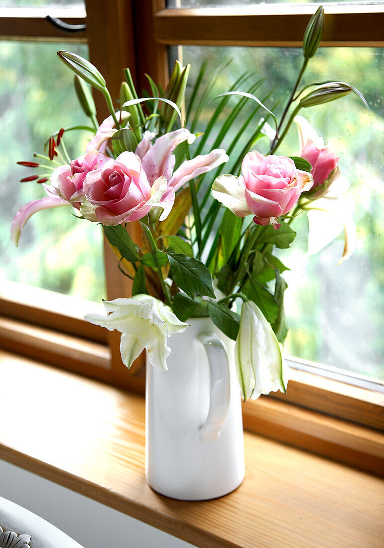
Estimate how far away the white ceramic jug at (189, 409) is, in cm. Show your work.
Edge pixels: (195, 318), (195, 501)
Physical size ≈ 21.7 cm
Size in pixels = 501 - 318 = 183 px
Focal length ≈ 600 px
Depth = focal length × physical size / size in pixels = 600 × 21.7 / 183 = 71.1 cm
